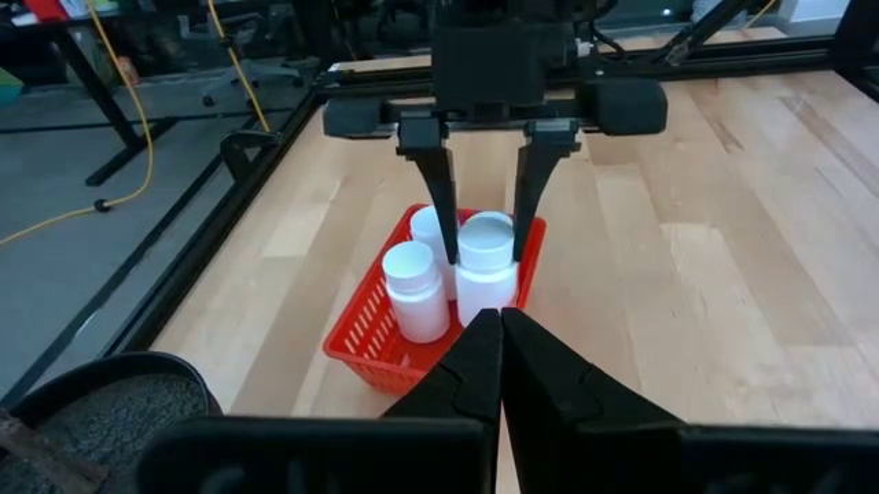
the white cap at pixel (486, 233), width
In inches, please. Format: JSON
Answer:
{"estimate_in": 1.3}
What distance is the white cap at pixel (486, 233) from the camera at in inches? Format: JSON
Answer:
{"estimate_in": 11.3}
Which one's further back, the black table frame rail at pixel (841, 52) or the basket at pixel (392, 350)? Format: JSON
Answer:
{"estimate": "black table frame rail"}
